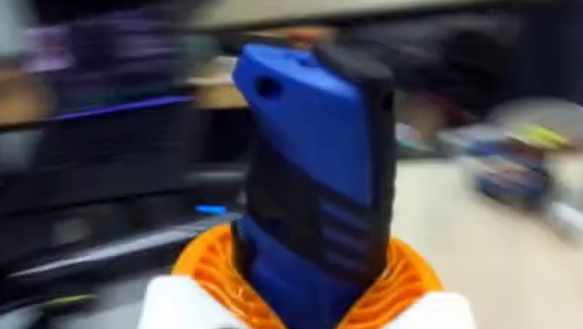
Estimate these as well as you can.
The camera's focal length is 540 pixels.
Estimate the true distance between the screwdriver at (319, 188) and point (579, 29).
1.52m
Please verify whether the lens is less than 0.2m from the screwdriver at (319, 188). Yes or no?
Yes
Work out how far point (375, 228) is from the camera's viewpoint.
0.16m
